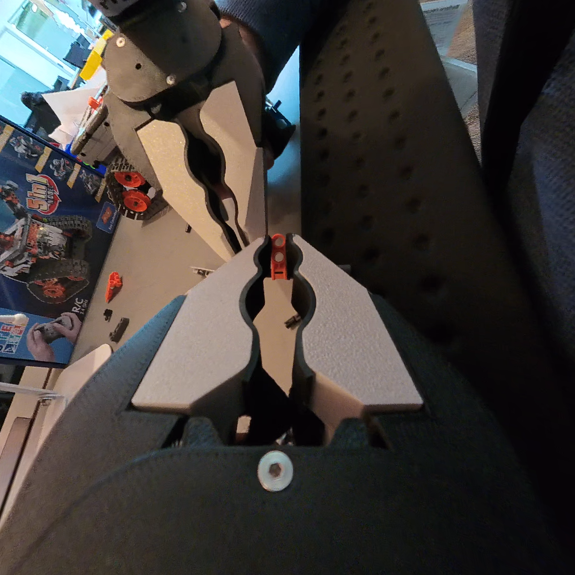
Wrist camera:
> What's the range from the camera to the point at (440, 143)?
a. 38.5 centimetres
b. 8.8 centimetres
c. 14.4 centimetres
d. 23.5 centimetres
c
> Of the point at (92, 233) and the point at (373, 453), is the latter farther from the camera?
a. No
b. Yes
a
> Does the gap between the lens and the point at (34, 276) exceed 98 centimetres?
a. Yes
b. No
b
> How far is it from the point at (373, 453) over to the point at (440, 143)?
a. 14.9 centimetres
b. 7.3 centimetres
a
> is the point at (274, 463) further away than 10 centimetres from cam
a. Yes
b. No
b
> Along the viewing direction, how far away is the point at (48, 310)?
a. 68.6 centimetres
b. 41.0 centimetres
b
> How far is the point at (567, 234) located from the point at (34, 276)?
a. 86.3 centimetres
b. 34.0 centimetres
c. 21.3 centimetres
d. 54.2 centimetres
d
